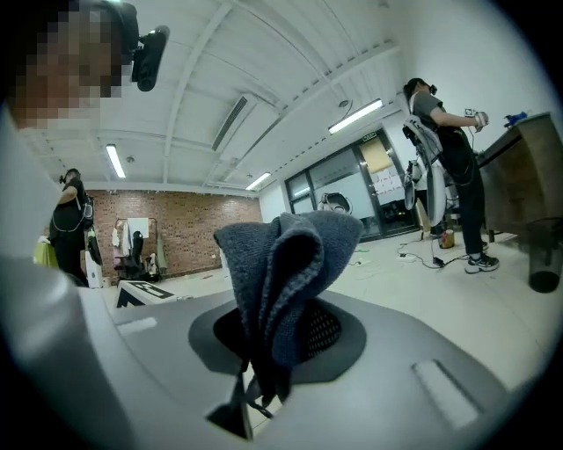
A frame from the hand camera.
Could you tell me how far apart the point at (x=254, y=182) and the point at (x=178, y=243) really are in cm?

286 cm

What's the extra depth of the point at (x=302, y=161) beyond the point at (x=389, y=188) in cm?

136 cm

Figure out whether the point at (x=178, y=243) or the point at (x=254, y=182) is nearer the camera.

the point at (x=178, y=243)

